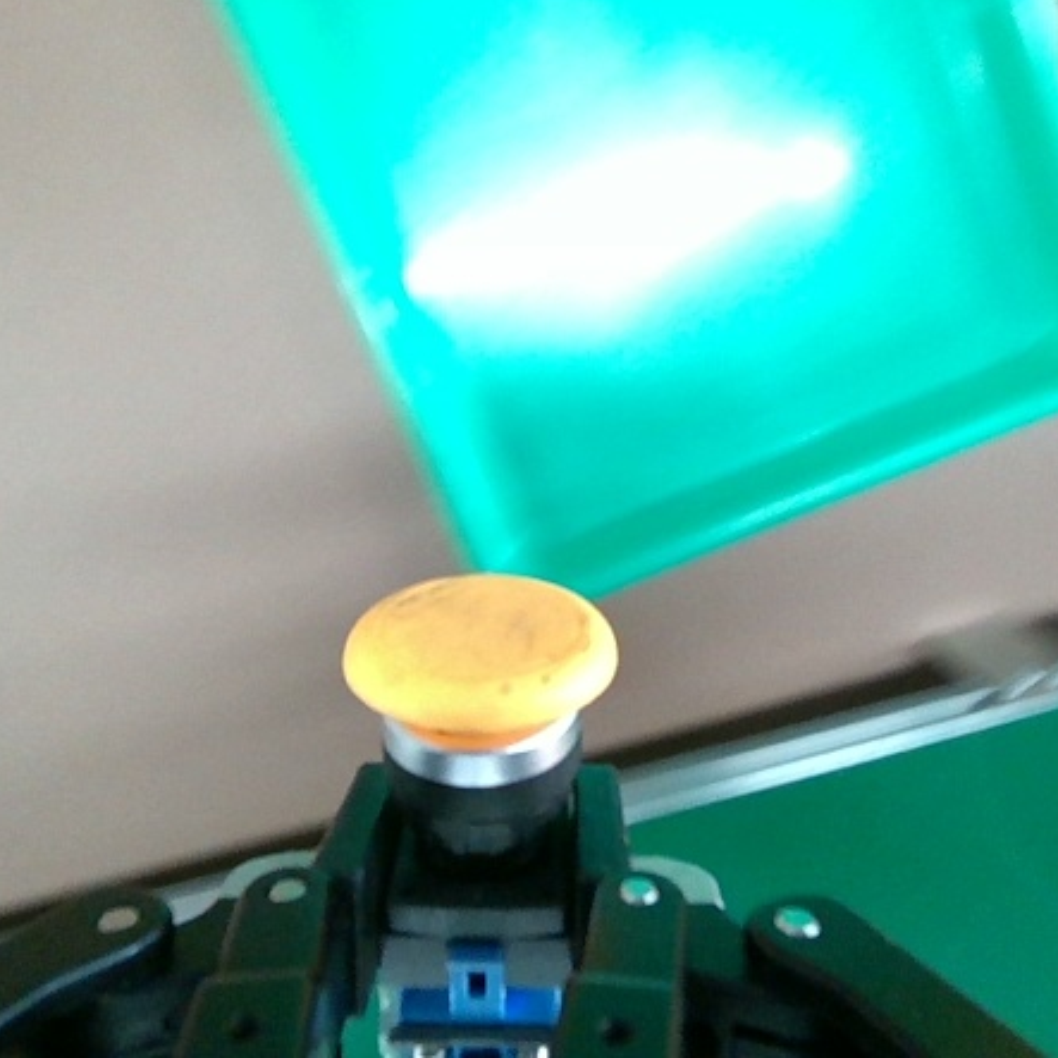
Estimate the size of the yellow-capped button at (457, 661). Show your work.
True size ≈ 4.0 cm
Endpoints: (345, 661), (614, 661)
Size in the image = 614 - 345 = 269 px
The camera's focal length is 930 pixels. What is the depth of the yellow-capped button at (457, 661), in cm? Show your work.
Depth = focal length * true size / size in the image = 930 * 4.0 / 269 = 13.8 cm
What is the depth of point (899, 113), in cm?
32.7
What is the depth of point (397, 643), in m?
0.139
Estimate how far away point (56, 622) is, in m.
0.365
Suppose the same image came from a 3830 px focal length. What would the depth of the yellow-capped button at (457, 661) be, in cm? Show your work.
Depth = focal length * true size / size in the image = 3830 * 4.0 / 269 = 57.0 cm
